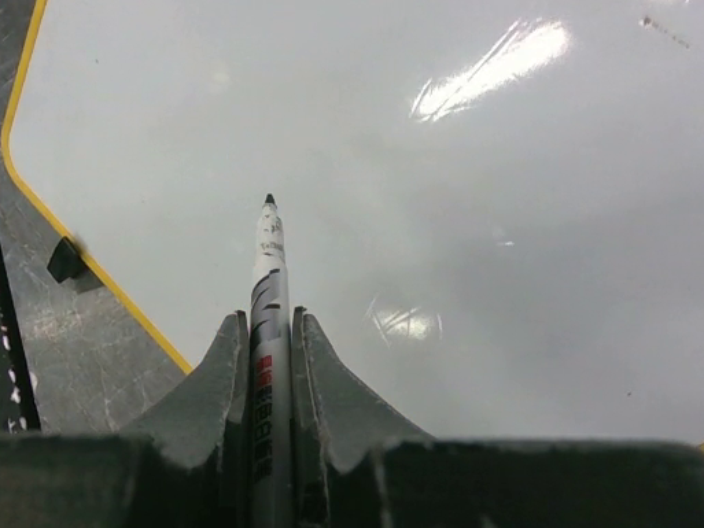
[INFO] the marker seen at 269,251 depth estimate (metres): 0.159
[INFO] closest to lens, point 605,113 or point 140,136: point 605,113
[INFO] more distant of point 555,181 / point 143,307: point 143,307
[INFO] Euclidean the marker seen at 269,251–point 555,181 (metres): 0.091
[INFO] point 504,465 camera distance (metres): 0.035
